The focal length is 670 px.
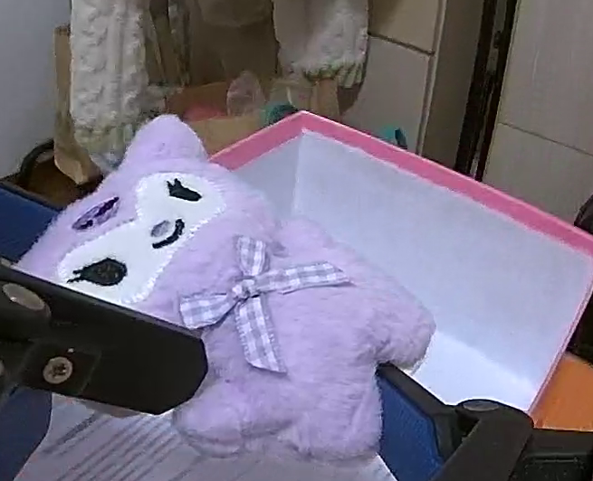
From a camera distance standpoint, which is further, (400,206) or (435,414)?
(400,206)

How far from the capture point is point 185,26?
145.3 cm

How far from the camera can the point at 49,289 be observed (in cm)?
9.9

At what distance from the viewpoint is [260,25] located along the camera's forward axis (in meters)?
1.354

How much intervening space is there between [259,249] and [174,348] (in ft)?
0.111

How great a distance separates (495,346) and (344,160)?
14.6cm

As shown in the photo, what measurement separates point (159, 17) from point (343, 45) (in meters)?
0.472

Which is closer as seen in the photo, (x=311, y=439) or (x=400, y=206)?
(x=311, y=439)

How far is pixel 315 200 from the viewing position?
0.437m

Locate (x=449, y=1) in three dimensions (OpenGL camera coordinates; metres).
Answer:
(0.286, 0.426, -1.147)

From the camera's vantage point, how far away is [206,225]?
149 mm

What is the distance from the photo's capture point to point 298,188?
441 millimetres

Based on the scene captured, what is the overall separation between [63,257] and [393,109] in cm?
121.3

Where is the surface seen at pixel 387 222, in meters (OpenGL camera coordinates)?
(0.055, 0.011, -0.410)

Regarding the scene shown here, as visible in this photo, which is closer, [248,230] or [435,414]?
[435,414]

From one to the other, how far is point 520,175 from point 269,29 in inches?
23.51

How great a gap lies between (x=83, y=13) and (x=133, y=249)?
2.813 feet

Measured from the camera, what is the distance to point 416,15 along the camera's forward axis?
1.190m

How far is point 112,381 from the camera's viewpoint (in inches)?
4.38

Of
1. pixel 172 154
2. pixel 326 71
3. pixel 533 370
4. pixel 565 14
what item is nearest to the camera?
pixel 172 154

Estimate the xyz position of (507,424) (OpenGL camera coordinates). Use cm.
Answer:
(3.3, -2.8, -9.7)

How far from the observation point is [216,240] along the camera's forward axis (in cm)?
14.6

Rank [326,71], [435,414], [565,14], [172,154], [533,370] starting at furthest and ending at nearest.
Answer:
[326,71] → [565,14] → [533,370] → [172,154] → [435,414]
